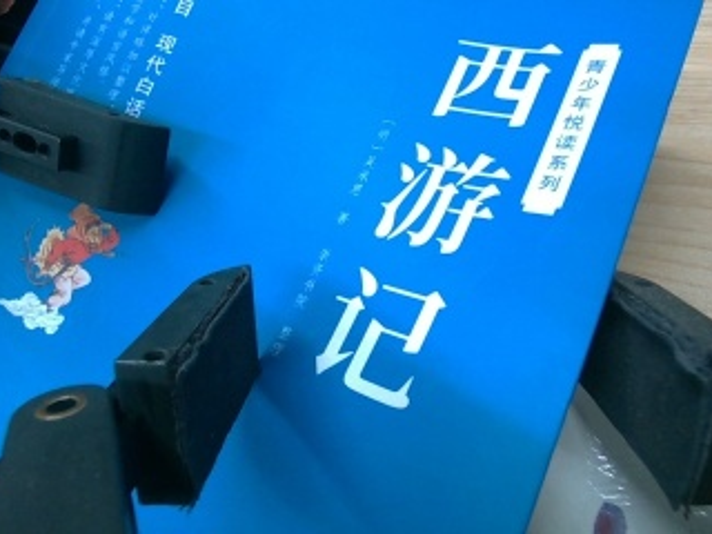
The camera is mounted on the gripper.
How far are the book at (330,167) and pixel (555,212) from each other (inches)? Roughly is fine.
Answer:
2 inches.
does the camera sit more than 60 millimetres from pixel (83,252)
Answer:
Yes.
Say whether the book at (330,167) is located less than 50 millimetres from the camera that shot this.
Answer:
No.
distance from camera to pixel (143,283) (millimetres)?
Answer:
111 millimetres.
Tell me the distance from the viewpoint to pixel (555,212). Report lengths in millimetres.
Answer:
83 millimetres.
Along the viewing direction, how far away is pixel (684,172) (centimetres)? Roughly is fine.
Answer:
13 centimetres.
